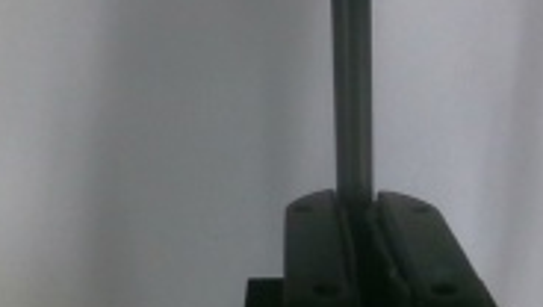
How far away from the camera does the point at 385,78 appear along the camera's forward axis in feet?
0.547

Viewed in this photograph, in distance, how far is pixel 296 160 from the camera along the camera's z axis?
168 mm

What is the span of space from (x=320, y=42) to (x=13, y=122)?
0.086 meters

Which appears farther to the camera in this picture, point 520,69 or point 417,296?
point 520,69

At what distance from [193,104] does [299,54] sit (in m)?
0.031

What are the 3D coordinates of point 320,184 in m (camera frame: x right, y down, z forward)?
(0.013, 0.008, 0.167)

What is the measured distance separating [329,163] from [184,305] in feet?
0.176

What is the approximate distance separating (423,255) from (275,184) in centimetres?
9.0

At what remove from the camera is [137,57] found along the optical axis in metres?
0.176

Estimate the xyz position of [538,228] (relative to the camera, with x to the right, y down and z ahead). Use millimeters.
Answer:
(68, 19, 158)

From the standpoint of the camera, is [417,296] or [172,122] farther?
[172,122]

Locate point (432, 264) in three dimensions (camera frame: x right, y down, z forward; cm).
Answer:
(2.0, 1.4, 7.8)

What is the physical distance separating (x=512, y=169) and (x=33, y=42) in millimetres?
131

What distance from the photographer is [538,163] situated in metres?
0.160

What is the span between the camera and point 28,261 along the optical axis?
17.5 centimetres

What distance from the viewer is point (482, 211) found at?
0.527 ft

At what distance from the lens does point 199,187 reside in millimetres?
171

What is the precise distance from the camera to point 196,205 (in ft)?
0.559

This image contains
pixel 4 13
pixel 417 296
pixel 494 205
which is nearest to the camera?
pixel 417 296

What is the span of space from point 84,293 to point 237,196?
0.049 metres

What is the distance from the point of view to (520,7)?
16.4cm

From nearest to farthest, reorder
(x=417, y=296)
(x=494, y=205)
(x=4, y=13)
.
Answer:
(x=417, y=296) < (x=494, y=205) < (x=4, y=13)
